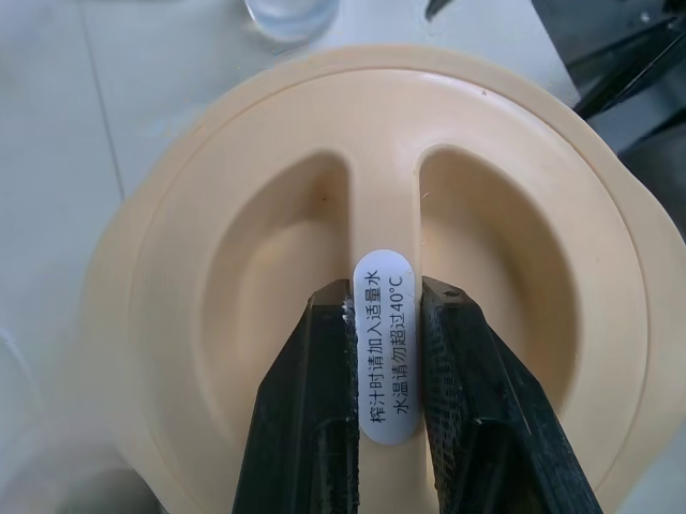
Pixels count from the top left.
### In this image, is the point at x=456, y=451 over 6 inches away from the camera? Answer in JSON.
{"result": false}

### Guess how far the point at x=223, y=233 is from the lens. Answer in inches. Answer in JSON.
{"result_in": 4}

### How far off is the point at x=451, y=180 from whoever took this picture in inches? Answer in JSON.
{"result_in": 4}

